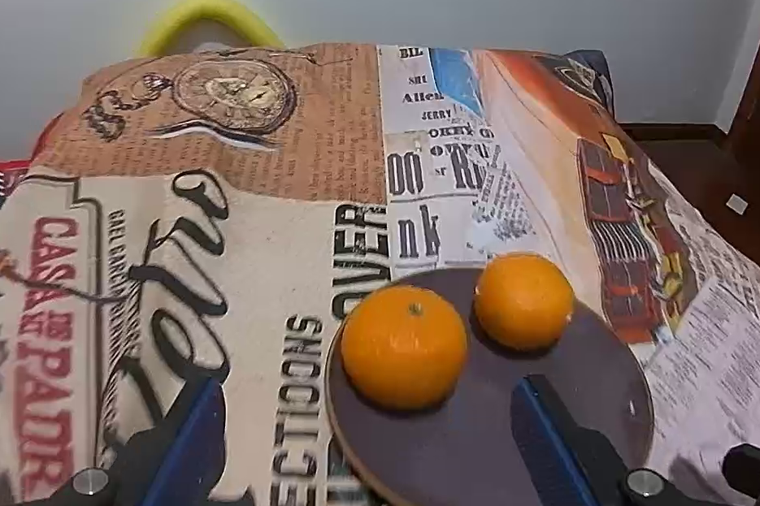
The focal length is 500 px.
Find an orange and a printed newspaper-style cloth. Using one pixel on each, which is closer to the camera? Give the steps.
Orange: at (402, 339), depth ≈ 24.4 cm
Printed newspaper-style cloth: at (204, 218), depth ≈ 35.2 cm
Depths: 24.4 < 35.2
Closer: orange
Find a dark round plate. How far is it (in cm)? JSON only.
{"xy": [448, 467], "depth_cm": 24.2}
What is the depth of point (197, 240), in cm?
33.7
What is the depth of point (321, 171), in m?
0.437
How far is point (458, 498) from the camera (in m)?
0.222
